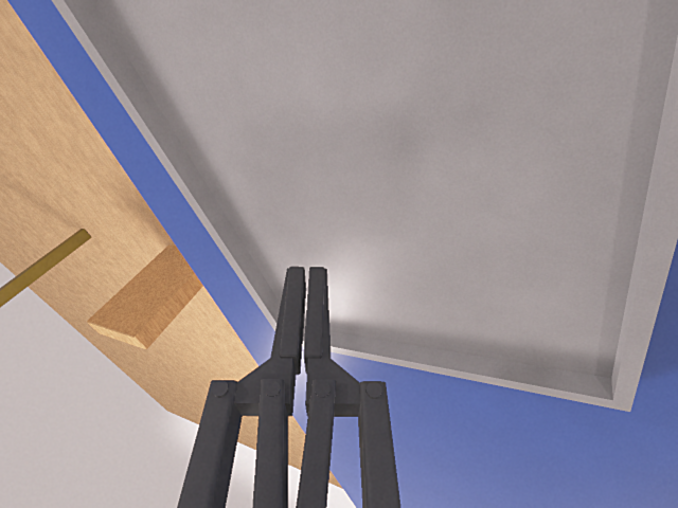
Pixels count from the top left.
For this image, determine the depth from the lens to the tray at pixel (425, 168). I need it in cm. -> Roughly 14.6 cm.
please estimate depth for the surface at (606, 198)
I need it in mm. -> That's 126 mm.
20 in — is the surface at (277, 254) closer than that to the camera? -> Yep.
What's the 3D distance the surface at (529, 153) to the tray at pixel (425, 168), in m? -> 0.037 m
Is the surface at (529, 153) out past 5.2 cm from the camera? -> Yep.
